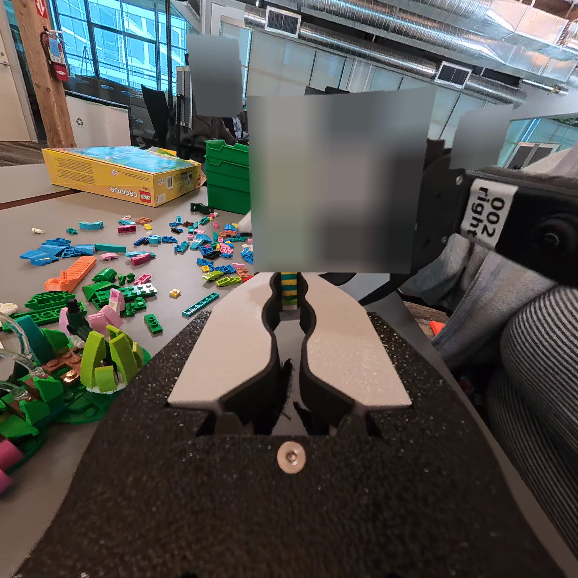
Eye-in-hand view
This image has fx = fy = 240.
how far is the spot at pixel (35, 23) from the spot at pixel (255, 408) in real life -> 3.977 meters.
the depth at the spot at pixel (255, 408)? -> 0.071 meters.
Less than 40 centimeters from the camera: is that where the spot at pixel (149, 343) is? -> Yes.
